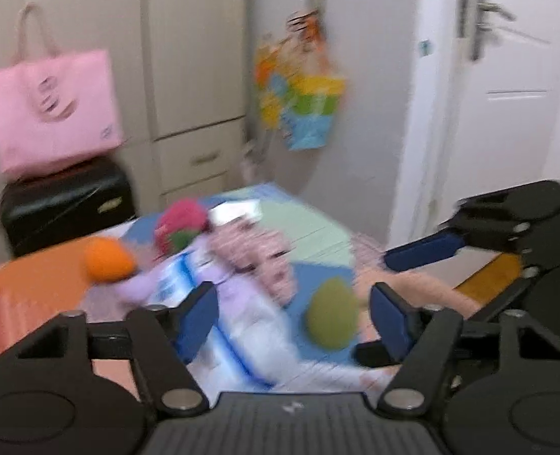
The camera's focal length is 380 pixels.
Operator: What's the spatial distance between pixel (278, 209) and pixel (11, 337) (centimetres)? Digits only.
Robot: 33.3
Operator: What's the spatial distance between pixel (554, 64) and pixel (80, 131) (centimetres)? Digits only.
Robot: 157.4
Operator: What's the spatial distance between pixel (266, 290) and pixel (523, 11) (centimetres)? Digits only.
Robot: 109.7
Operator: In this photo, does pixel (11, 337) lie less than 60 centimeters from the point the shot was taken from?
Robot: yes
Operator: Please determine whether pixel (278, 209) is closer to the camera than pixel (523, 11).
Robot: yes
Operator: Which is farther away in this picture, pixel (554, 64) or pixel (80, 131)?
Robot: pixel (554, 64)
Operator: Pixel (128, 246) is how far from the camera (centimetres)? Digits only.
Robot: 38.4
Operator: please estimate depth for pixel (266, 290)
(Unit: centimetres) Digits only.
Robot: 29.2
